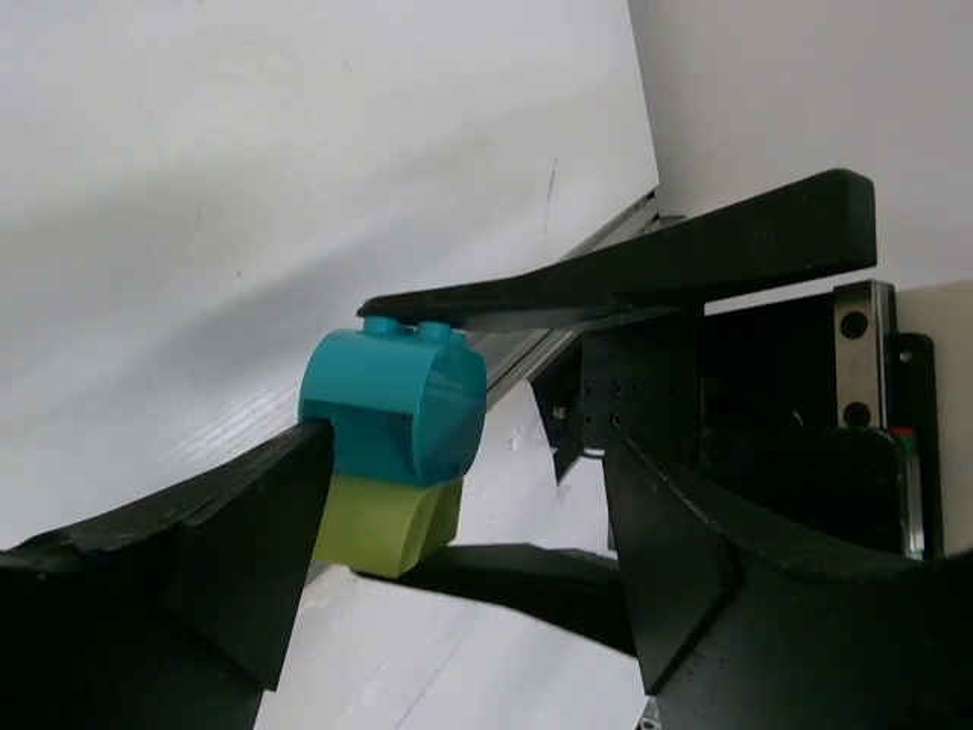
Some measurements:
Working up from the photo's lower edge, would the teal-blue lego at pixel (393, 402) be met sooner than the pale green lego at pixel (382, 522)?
no
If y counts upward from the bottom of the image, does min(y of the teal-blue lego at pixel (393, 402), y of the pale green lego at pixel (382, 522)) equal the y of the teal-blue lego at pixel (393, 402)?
no
